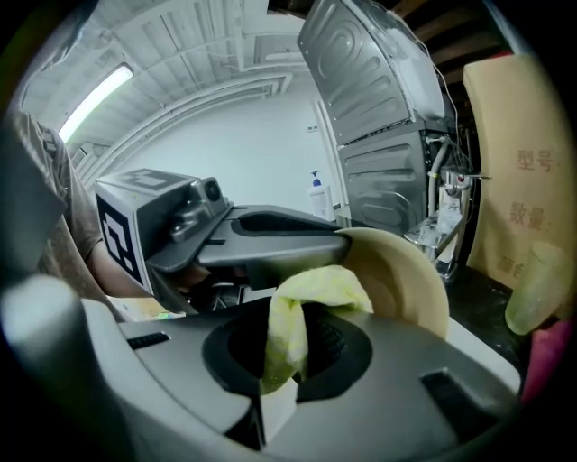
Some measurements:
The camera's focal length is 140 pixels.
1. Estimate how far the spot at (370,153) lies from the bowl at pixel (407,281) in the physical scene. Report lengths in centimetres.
64.3 centimetres
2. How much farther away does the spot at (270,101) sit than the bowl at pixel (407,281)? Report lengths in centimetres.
158.0 centimetres
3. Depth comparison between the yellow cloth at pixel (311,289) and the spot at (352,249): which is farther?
the spot at (352,249)
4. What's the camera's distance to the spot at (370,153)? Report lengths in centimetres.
52.4 centimetres
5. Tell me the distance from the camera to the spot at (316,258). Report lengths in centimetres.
10.1 centimetres
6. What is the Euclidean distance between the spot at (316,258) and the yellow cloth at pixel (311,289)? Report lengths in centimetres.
3.8 centimetres
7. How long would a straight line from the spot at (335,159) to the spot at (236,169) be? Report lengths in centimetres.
164.6 centimetres
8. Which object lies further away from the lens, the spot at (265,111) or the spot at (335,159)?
the spot at (335,159)
